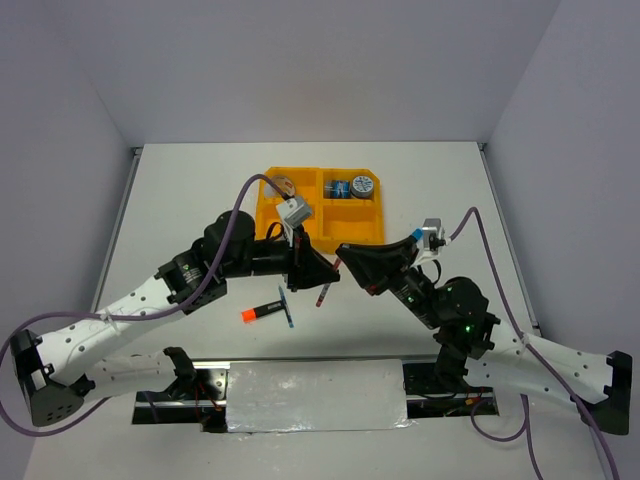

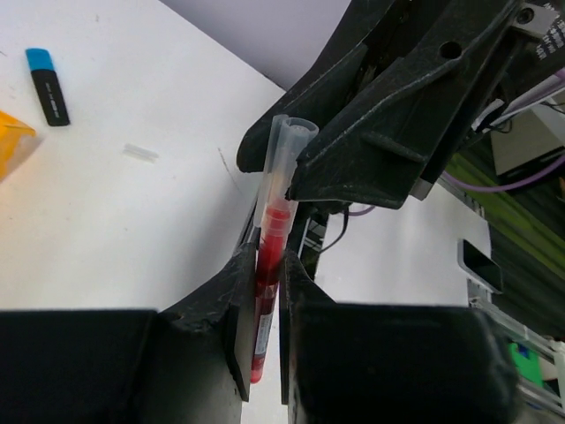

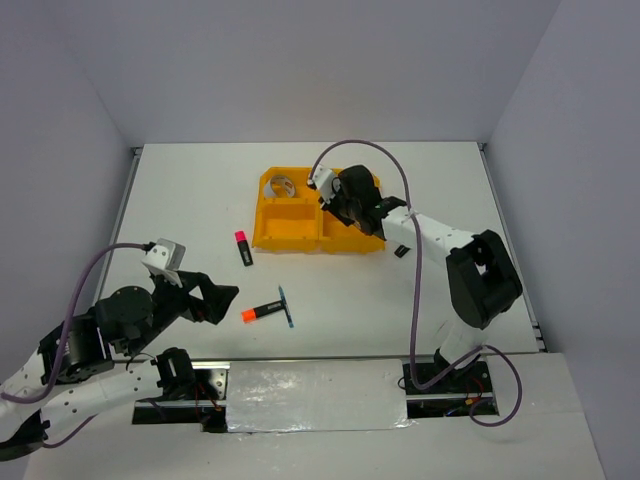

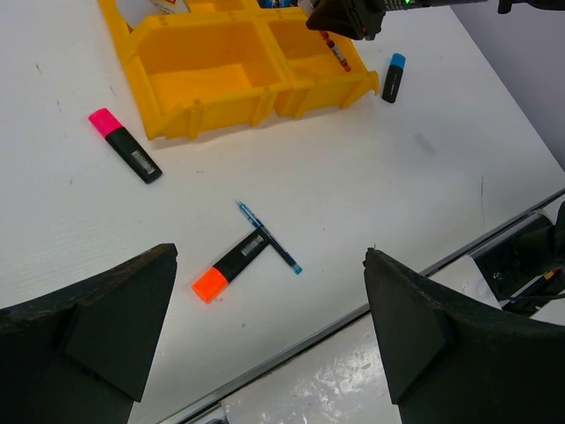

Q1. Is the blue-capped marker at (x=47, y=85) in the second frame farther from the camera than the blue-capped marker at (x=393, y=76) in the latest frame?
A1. No

